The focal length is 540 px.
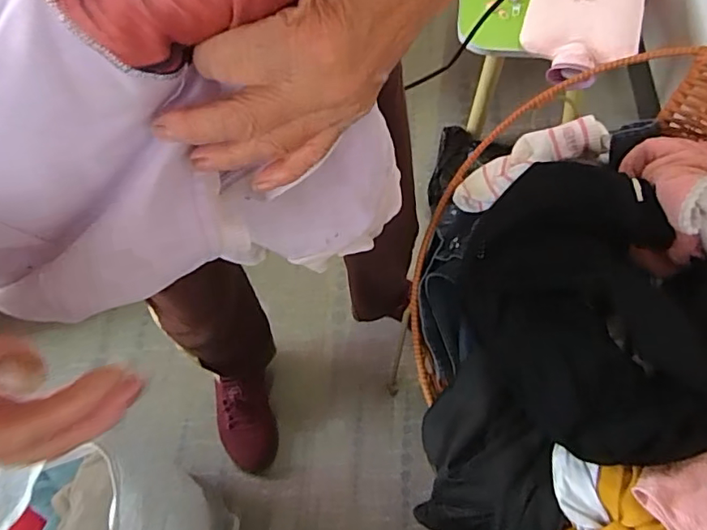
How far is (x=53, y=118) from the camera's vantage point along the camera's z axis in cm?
22.5

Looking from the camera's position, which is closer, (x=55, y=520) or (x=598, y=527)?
(x=598, y=527)

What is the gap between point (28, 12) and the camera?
20.8cm

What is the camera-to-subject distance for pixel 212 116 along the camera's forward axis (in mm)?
230

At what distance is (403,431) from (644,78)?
92.5 cm

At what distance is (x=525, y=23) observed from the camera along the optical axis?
0.904 meters

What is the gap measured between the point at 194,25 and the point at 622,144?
534 millimetres

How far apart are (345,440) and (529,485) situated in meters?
0.436

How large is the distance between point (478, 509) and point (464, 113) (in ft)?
2.988

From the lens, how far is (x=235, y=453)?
90.4 cm

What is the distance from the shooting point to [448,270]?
0.646 meters

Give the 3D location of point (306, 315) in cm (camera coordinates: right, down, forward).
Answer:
(-8.5, 9.4, 100.6)

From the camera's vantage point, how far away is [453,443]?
57.4 cm

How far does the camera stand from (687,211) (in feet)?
1.583

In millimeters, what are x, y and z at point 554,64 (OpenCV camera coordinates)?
(323, -321, 842)

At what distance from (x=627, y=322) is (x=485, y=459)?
0.200 meters

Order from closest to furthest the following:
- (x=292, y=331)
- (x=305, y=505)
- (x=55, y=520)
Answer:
(x=55, y=520) < (x=305, y=505) < (x=292, y=331)

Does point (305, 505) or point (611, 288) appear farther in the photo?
point (305, 505)

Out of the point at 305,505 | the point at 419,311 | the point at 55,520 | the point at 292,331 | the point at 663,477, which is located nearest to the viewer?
the point at 663,477

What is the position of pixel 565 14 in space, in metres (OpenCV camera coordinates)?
(0.361, -0.426, 0.891)

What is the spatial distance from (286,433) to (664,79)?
39.29 inches

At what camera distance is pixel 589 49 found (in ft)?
2.728

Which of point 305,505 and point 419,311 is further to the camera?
point 305,505
